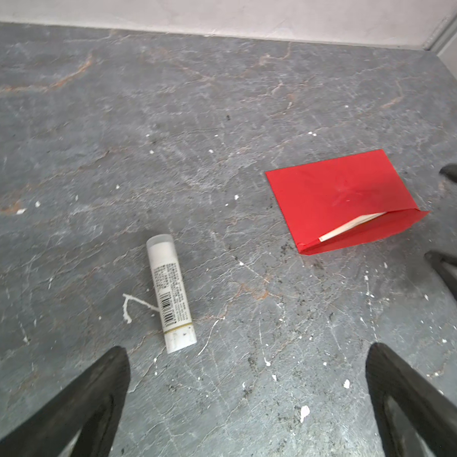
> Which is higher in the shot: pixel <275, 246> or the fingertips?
pixel <275, 246>
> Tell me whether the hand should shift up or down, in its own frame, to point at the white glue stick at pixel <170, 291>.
down
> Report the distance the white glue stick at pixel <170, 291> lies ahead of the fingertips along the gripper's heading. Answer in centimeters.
11.4 cm
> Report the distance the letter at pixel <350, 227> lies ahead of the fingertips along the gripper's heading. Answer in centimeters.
23.2 cm
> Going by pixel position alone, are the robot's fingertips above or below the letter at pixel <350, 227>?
below
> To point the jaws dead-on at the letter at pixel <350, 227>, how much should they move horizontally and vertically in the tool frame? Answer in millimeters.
137 mm to the right / 75 mm down
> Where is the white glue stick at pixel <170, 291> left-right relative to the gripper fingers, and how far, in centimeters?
6.7 cm to the left
